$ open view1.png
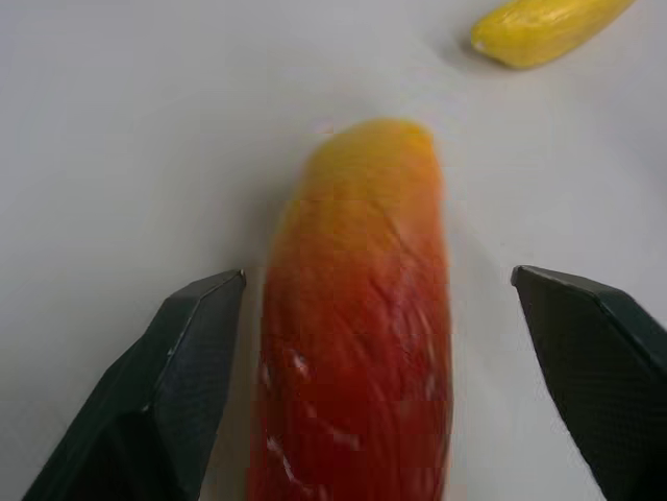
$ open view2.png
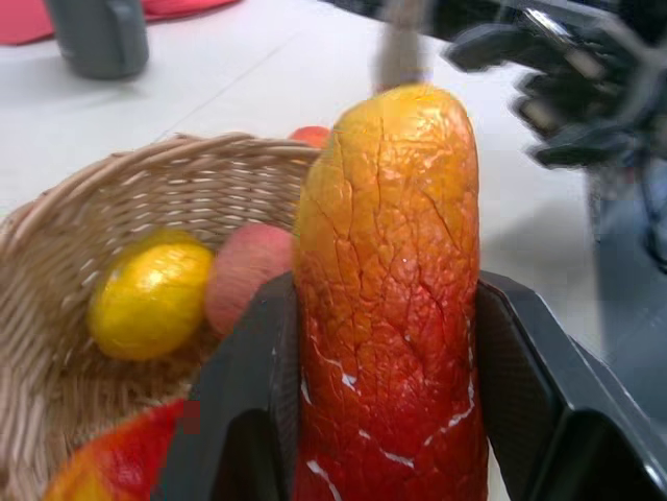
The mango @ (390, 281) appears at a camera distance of 3 inches.
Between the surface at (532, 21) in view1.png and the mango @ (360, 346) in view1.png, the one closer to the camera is the mango @ (360, 346) in view1.png.
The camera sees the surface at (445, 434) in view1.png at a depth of 3 inches.
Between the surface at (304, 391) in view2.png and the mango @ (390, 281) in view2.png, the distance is 1 inch.
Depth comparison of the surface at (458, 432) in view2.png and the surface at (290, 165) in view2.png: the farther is the surface at (290, 165) in view2.png.
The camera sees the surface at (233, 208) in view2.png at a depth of 9 inches.
